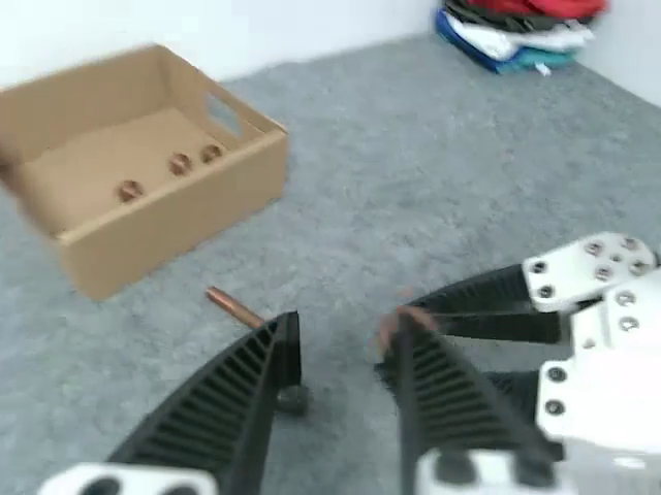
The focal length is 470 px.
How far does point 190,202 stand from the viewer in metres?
0.34

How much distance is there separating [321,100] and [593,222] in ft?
1.04

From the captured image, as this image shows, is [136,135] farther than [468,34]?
No

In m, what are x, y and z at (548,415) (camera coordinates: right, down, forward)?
(0.065, 0.049, 0.138)

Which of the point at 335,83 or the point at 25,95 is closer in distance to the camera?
the point at 25,95

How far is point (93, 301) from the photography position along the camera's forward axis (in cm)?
33.4

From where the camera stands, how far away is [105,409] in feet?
0.94

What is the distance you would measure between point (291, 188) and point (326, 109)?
142mm

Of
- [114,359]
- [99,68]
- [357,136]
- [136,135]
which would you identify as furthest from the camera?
[357,136]

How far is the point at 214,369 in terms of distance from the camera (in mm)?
104

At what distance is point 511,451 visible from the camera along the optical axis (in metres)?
0.08

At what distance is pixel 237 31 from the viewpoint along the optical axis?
534 millimetres

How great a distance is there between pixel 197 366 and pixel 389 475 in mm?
140

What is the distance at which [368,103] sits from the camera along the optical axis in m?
0.55

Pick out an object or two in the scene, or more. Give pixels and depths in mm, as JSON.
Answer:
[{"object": "bolt", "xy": [235, 307], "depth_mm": 335}, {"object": "box", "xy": [176, 237], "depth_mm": 354}]

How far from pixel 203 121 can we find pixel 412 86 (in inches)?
10.67

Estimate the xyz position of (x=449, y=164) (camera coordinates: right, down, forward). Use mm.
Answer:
(127, -88, 488)

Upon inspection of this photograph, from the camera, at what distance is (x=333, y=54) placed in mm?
626
